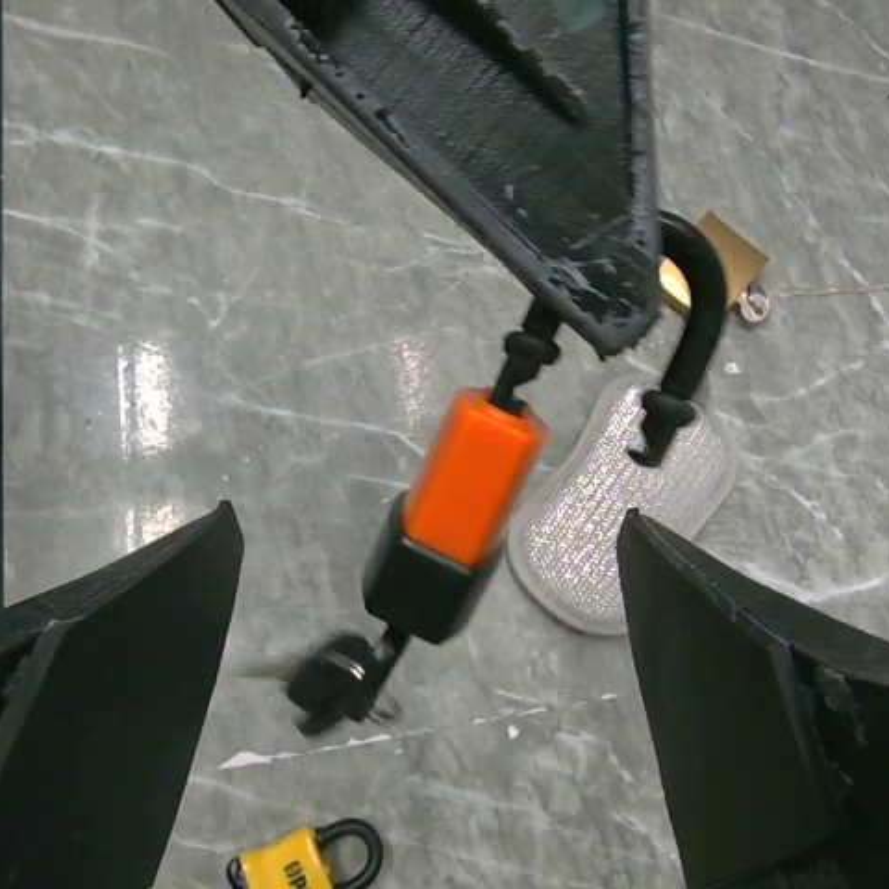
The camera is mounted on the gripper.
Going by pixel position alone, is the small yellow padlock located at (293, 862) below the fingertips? Yes.
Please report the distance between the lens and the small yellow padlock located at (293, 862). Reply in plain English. The z-distance from the camera to the small yellow padlock located at (293, 862) is 338 millimeters.
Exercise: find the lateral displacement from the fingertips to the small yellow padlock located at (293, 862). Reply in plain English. The lateral offset of the small yellow padlock located at (293, 862) from the gripper fingertips is 69 millimeters to the left.
